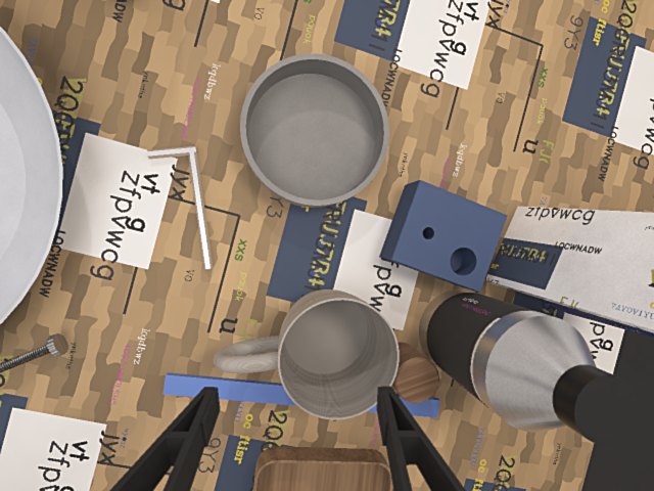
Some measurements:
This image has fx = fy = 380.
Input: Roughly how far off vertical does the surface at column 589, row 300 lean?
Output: 14 deg.
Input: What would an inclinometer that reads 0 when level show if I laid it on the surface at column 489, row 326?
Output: 90 deg.
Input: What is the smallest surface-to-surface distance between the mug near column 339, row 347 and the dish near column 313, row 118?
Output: 2in.
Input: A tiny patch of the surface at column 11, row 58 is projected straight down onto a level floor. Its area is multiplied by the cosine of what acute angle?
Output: 45 deg.
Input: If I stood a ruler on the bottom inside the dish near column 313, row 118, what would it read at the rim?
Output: 1in.
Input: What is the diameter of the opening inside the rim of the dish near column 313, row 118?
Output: 4in.
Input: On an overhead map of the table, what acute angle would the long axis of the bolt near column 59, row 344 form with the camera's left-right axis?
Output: 22 deg.
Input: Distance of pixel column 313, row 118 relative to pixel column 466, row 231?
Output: 5in.
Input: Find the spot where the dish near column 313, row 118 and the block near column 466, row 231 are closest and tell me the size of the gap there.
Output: 1in.
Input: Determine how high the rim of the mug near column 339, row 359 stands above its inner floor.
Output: 2in.
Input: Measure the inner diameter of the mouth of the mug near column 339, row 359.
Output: 3in.
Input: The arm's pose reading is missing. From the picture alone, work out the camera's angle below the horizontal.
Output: 82 deg.
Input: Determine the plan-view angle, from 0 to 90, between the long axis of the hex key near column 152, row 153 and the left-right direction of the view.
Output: 83 deg.
